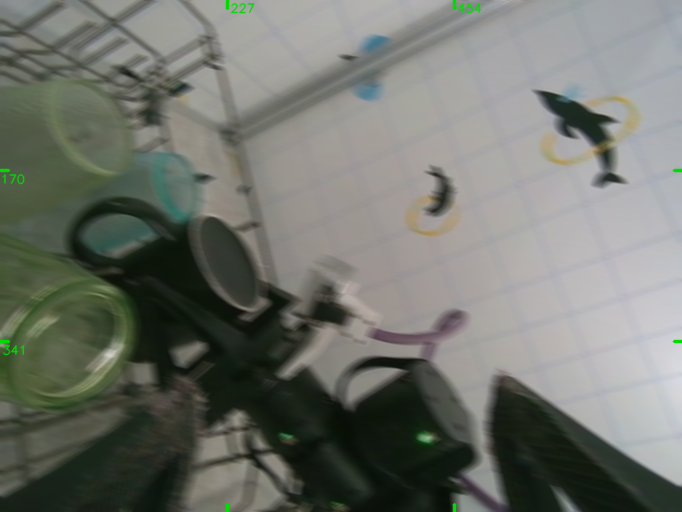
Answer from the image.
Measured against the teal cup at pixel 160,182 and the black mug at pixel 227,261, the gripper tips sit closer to the black mug.
